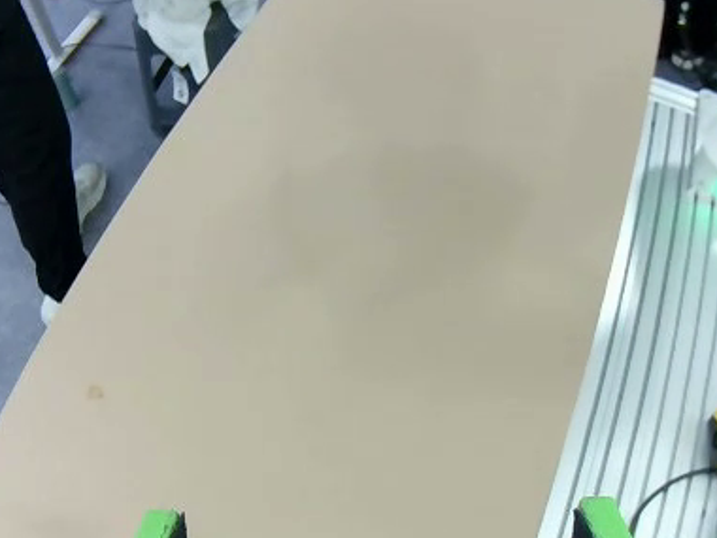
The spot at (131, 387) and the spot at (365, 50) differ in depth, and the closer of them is the spot at (131, 387).
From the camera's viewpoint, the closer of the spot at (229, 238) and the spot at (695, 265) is the spot at (229, 238).
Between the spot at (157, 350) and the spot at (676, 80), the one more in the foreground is the spot at (157, 350).
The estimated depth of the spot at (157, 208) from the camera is 84.1 cm.
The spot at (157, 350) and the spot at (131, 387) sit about 5.2 cm from each other.
